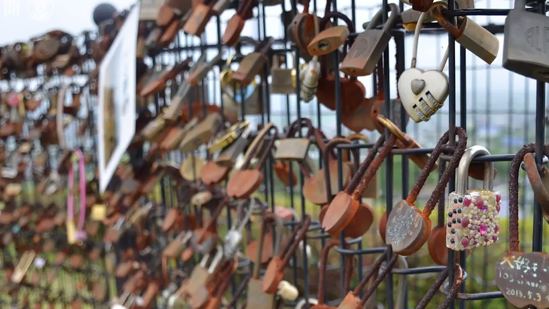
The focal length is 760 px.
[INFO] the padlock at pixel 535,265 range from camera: 44 centimetres.
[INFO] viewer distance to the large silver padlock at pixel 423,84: 49 centimetres.
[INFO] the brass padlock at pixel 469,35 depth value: 48 centimetres.
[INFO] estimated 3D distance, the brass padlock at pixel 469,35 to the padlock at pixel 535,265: 15 centimetres.
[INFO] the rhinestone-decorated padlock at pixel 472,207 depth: 45 centimetres.
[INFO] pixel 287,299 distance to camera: 75 centimetres.
